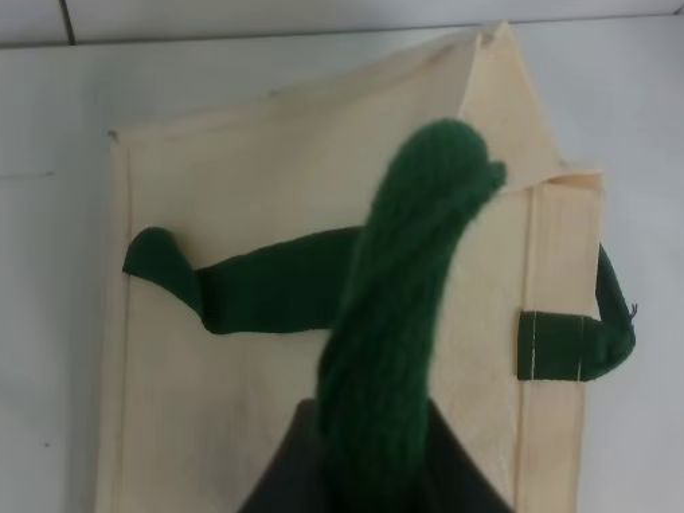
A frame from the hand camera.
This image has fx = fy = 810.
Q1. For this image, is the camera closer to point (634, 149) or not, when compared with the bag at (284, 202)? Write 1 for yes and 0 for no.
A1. 0

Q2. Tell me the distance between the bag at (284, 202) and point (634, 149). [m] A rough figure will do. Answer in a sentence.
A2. The bag at (284, 202) and point (634, 149) are 0.25 meters apart.

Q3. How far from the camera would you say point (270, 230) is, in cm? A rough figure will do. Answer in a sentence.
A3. Seen from the camera, point (270, 230) lies at a depth of 44 centimeters.

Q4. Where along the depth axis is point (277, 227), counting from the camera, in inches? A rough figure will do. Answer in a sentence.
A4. The distance between the lens and point (277, 227) is 17 inches.

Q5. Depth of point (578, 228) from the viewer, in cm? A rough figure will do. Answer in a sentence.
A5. The depth of point (578, 228) is 49 centimeters.

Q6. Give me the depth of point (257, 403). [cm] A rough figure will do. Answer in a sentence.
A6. In this image, the depth of point (257, 403) is roughly 45 centimeters.

